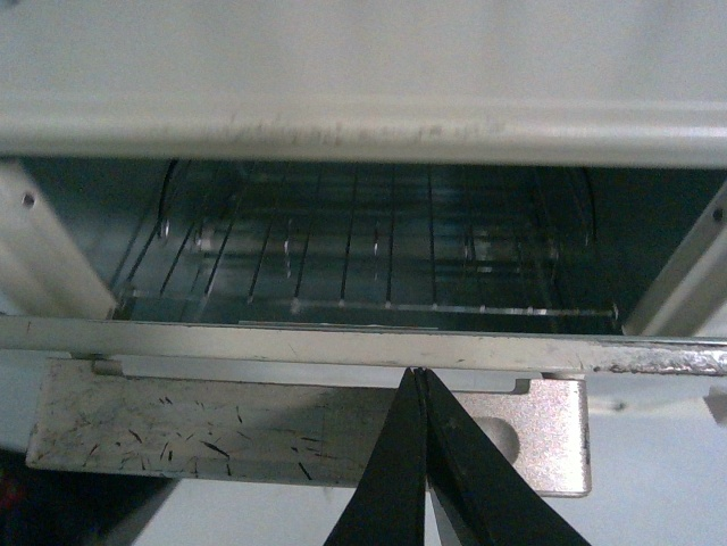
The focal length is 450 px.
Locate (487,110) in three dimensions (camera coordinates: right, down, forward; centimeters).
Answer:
(3.4, -4.6, 12.4)

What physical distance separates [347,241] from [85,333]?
0.232 metres

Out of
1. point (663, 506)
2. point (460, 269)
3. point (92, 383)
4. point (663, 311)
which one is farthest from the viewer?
point (460, 269)

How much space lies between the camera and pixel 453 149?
123 millimetres

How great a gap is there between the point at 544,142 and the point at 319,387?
8.7 cm

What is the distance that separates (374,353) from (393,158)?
55mm

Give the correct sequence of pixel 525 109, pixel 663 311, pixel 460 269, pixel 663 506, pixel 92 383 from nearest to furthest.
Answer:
pixel 92 383, pixel 525 109, pixel 663 311, pixel 663 506, pixel 460 269

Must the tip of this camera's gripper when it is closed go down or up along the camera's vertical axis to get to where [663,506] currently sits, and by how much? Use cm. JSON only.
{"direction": "down", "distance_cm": 10.2}

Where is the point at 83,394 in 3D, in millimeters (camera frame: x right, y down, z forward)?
(-65, 27, 103)

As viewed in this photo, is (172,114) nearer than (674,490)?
Yes

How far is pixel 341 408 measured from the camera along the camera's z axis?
99 mm

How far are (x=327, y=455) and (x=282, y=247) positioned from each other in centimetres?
25.3

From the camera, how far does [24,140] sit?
135 millimetres

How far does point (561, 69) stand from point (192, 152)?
11.4cm

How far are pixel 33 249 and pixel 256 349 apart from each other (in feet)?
0.466

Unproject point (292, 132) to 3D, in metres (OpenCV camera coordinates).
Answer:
(-0.020, -0.040, 0.124)

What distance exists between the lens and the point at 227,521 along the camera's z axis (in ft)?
0.792

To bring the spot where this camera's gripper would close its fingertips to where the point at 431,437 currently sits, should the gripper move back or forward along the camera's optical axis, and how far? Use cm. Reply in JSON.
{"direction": "back", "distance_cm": 1.9}

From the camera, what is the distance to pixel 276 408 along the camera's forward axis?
0.326ft

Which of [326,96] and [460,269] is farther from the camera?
[460,269]

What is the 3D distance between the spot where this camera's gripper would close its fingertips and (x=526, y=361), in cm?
3.1

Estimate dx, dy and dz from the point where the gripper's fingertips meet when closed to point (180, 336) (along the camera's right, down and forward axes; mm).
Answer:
(-52, -9, 7)

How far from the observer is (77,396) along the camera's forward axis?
0.338 feet

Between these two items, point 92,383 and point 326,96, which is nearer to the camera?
point 92,383

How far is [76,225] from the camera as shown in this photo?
0.210 meters

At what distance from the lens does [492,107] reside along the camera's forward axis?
12.5 centimetres

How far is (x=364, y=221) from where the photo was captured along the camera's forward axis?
342 mm
